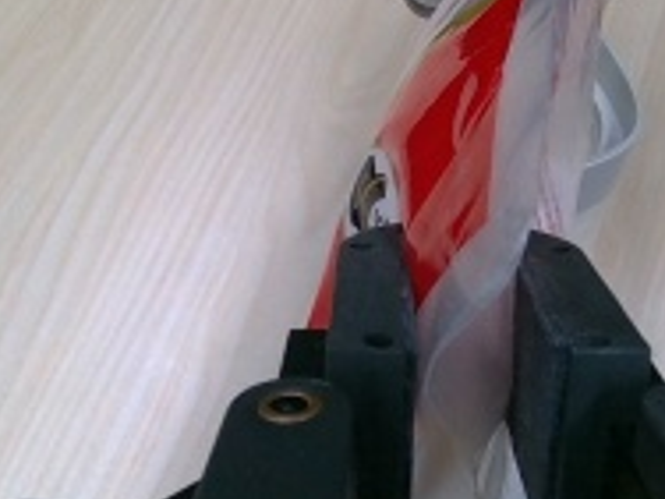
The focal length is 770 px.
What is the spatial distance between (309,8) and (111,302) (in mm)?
201

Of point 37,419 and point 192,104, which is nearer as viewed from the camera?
point 37,419

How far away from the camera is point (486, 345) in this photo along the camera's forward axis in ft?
0.332

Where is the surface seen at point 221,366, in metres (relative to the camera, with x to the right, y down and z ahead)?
(-0.049, 0.053, 0.350)

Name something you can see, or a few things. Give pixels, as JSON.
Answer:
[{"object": "pouch", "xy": [486, 136]}]

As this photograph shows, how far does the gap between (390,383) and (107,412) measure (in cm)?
28.5

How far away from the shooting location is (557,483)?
8.5 centimetres

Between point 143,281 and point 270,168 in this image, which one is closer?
point 143,281

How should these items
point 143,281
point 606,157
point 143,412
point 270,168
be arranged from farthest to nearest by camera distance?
point 270,168, point 143,281, point 143,412, point 606,157

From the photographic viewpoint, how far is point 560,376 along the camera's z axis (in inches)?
3.22

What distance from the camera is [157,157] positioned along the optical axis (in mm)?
405

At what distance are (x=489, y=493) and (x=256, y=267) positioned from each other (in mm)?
274

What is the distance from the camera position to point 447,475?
0.339 feet

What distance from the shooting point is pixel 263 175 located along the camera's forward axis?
39.7 cm

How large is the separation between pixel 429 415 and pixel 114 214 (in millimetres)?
316

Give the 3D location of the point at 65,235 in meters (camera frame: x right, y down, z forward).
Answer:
(-0.128, -0.006, 0.387)

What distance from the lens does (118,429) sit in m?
0.339

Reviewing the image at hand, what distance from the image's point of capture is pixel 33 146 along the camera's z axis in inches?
16.24
